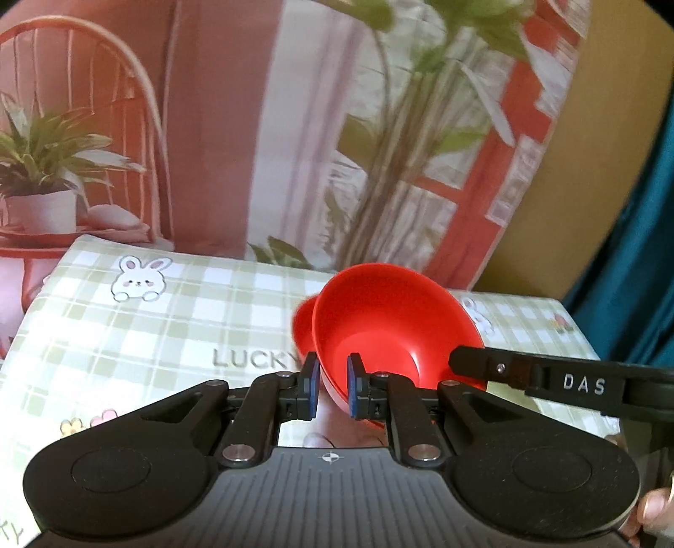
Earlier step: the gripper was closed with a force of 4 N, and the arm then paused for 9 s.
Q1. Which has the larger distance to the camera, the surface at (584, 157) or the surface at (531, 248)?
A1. surface at (531, 248)

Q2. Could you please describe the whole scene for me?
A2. A black gripper reaches over a checked tablecloth decorated with rabbits and flowers, with a shiny red cup just beyond its jaws. Behind the table is a printed backdrop showing a chair and leafy plants. A blue-green curtain hangs on the right, and some fingertips show near the lower right edge.

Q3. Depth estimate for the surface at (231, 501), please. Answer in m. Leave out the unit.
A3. 0.043

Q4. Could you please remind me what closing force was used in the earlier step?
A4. The closing force was 4 N.

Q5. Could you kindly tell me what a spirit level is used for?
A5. A spirit level is used to check whether a surface is exactly horizontal or vertical.

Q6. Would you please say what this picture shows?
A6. It shows a black gripper in front of a red cup on a table with a green and white checked cover.

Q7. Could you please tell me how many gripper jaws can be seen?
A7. There are two gripper jaws in view.

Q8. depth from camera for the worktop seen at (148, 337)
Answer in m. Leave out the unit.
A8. 0.264

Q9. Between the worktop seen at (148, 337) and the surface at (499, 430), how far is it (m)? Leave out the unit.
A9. 0.299

